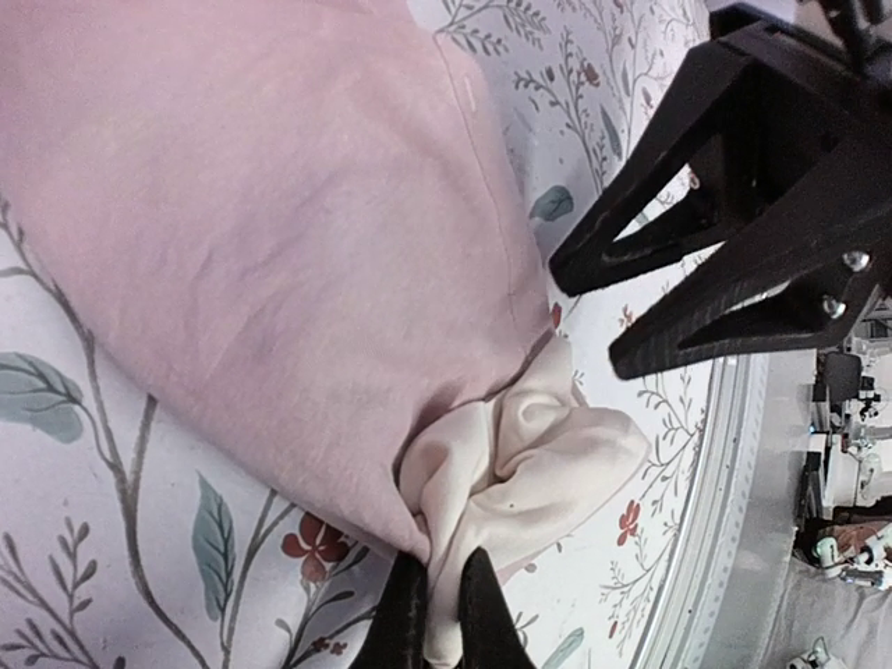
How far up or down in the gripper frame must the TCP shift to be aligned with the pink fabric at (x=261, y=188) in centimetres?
7.6 cm up
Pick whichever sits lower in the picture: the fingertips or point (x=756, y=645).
point (x=756, y=645)
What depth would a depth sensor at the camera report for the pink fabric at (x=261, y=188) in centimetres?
7.6 cm
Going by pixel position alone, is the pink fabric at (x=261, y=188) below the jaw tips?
no
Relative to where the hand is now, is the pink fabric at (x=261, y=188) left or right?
left
